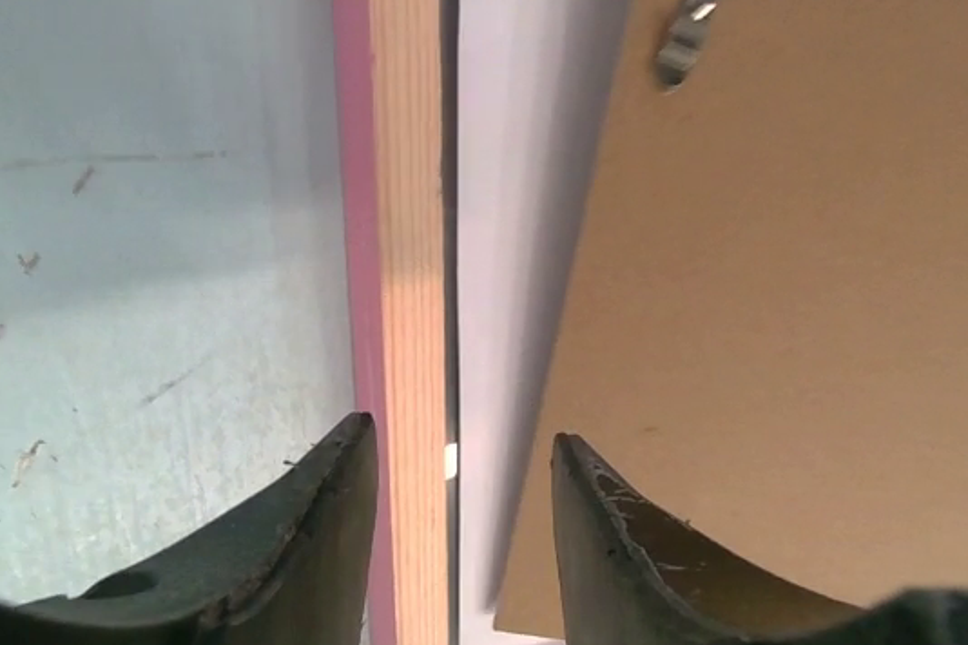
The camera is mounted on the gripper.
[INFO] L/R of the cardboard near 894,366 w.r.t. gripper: right
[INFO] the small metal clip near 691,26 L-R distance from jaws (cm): right by 6
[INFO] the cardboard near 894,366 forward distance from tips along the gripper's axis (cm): 5
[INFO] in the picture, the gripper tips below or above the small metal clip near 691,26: below
